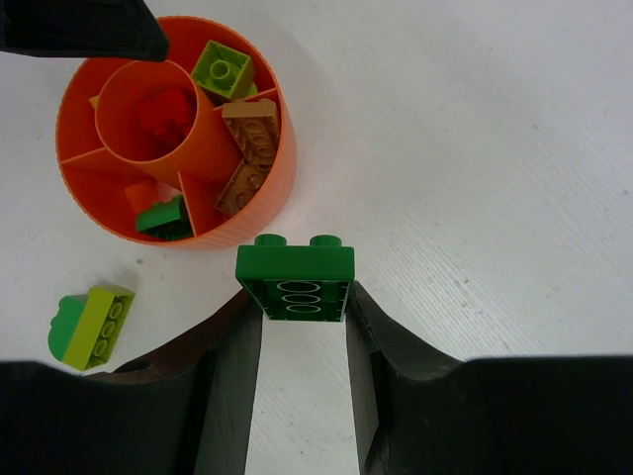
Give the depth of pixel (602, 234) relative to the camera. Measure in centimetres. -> 30.3 centimetres
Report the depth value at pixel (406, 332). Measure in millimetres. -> 93 millimetres
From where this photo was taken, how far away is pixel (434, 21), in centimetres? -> 33.2 centimetres
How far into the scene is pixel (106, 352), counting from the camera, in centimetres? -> 32.2 centimetres
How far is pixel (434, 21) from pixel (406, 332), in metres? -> 0.327 metres
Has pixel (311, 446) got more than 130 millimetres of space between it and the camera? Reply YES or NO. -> YES
